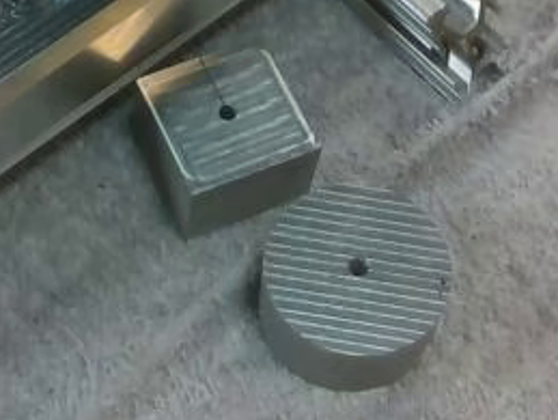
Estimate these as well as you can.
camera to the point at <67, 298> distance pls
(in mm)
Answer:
It's roughly 365 mm from the lens.
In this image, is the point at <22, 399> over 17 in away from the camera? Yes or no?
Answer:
No
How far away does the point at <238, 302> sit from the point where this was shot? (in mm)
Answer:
Its depth is about 368 mm.
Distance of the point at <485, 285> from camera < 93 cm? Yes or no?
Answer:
Yes
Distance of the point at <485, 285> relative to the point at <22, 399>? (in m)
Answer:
Estimated: 0.133 m.
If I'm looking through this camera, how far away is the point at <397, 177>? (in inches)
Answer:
Somewhere near 15.3 in.
